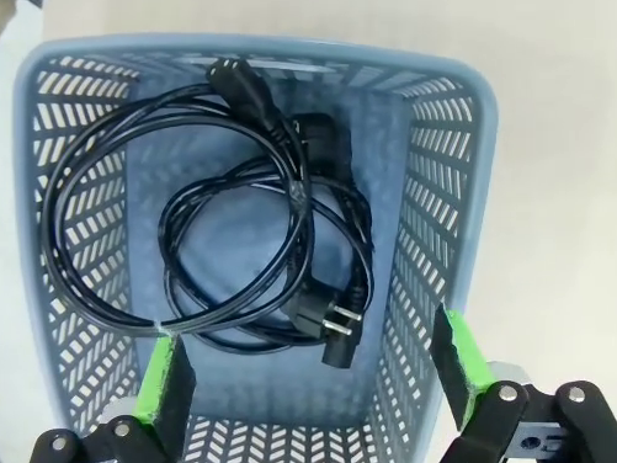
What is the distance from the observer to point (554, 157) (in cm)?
30.5

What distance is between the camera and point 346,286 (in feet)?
1.080

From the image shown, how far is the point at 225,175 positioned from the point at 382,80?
0.412 feet

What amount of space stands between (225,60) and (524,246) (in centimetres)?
26.1

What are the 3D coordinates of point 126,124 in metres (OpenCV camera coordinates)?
(-0.102, -0.059, 0.230)

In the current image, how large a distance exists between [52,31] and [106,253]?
0.180 m

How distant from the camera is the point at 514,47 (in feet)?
0.924

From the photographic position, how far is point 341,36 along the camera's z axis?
285mm

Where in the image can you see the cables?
(299, 205)

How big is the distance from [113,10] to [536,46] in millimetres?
313

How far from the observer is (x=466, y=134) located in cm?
19.8

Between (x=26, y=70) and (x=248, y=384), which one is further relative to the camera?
(x=248, y=384)

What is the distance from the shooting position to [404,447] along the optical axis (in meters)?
0.258

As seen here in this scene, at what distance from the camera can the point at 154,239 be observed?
0.326 m

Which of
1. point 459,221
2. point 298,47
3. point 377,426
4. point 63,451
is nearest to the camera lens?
point 63,451

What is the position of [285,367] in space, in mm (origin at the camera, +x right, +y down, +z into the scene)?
(-20, 112, 357)

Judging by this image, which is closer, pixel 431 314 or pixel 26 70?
pixel 26 70

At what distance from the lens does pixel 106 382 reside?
0.980 ft
